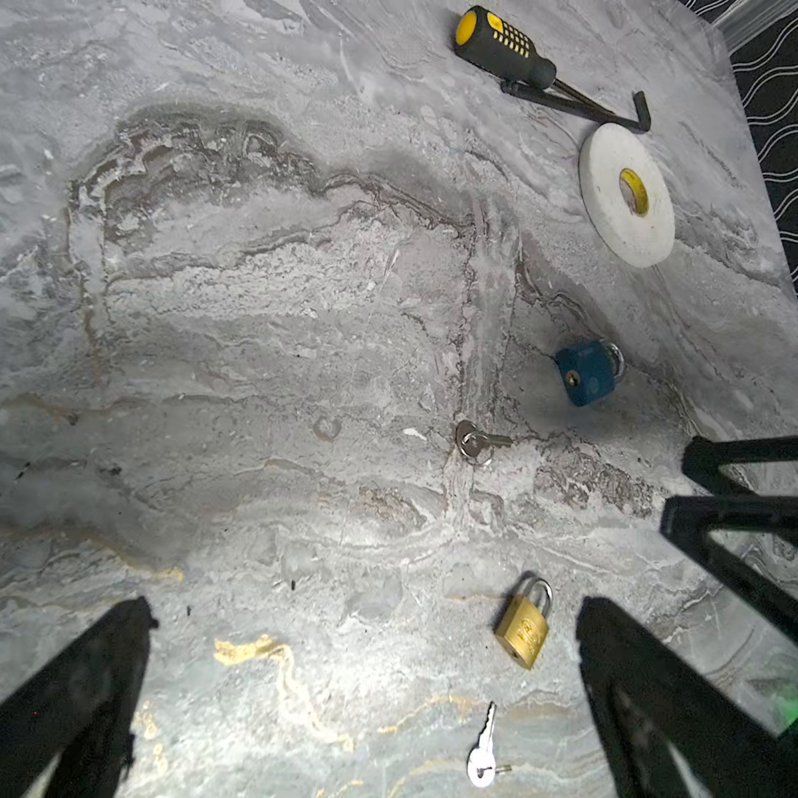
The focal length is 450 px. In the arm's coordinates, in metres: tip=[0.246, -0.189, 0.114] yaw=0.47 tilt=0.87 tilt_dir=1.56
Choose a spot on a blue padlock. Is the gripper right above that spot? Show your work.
Blue padlock: at (592, 364)
Spot straight below the gripper: (240, 574)
Error right in the picture ~ 0.223 m
Error up in the picture ~ 0.110 m
Picture right, in the arm's axes = (cos(yaw), sin(yaw)) = (cos(0.47), sin(0.47)) = (0.892, 0.453)
Picture up, in the arm's axes = (-sin(yaw), cos(yaw)) = (-0.453, 0.892)
Move = error right * picture right + error up * picture up = 0.223 * (0.892, 0.453) + 0.110 * (-0.453, 0.892) = (0.149, 0.199) m
New position = tip + move = (0.246, -0.189) + (0.149, 0.199) = (0.395, 0.010) m
Length of the move = sqrt(0.149**2 + 0.199**2) = 0.249 m
Lined up (within 0.02 m)? 0.249 >= 0.02, so no
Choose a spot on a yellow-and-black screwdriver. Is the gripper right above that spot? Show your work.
Yellow-and-black screwdriver: at (491, 42)
Spot straight below the gripper: (240, 574)
Error right in the picture ~ 0.141 m
Error up in the picture ~ 0.309 m
Picture right, in the arm's axes = (cos(yaw), sin(yaw)) = (cos(0.47), sin(0.47)) = (0.892, 0.453)
Picture up, in the arm's axes = (-sin(yaw), cos(yaw)) = (-0.453, 0.892)
Move = error right * picture right + error up * picture up = 0.141 * (0.892, 0.453) + 0.309 * (-0.453, 0.892) = (-0.014, 0.340) m
New position = tip + move = (0.246, -0.189) + (-0.014, 0.340) = (0.232, 0.151) m
Length of the move = sqrt((-0.014)**2 + 0.340**2) = 0.340 m
Lined up (within 0.02 m)? 0.340 >= 0.02, so no
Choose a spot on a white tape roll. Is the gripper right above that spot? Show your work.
White tape roll: at (624, 187)
Spot straight below the gripper: (240, 574)
Error right in the picture ~ 0.313 m
Error up in the picture ~ 0.276 m
Picture right, in the arm's axes = (cos(yaw), sin(yaw)) = (cos(0.47), sin(0.47)) = (0.892, 0.453)
Picture up, in the arm's axes = (-sin(yaw), cos(yaw)) = (-0.453, 0.892)
Move = error right * picture right + error up * picture up = 0.313 * (0.892, 0.453) + 0.276 * (-0.453, 0.892) = (0.154, 0.388) m
New position = tip + move = (0.246, -0.189) + (0.154, 0.388) = (0.400, 0.199) m
Length of the move = sqrt(0.154**2 + 0.388**2) = 0.417 m
Lined up (within 0.02 m)? 0.417 >= 0.02, so no
